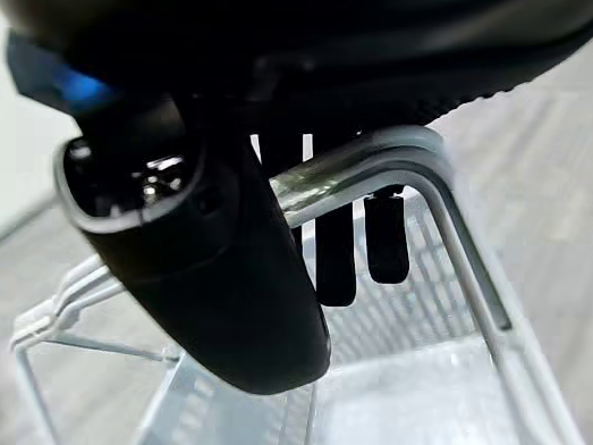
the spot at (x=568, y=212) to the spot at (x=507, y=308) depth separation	60.3cm
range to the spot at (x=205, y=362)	8.1cm
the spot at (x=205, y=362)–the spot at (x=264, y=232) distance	3.9cm
